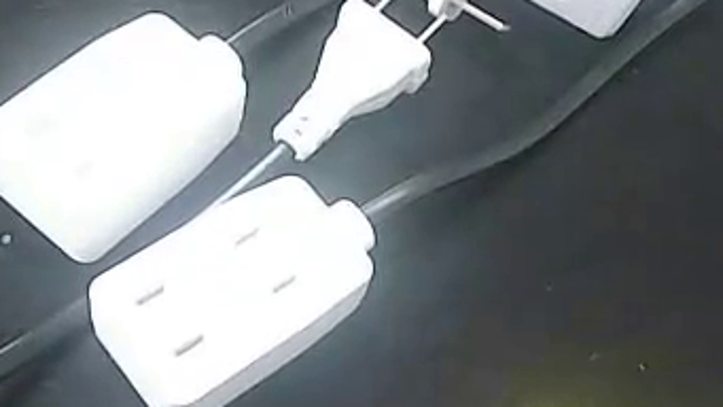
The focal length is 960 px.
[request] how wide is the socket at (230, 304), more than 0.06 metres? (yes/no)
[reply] No
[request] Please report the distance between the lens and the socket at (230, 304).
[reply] 0.176 metres.
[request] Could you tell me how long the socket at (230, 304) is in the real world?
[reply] close to 0.057 metres
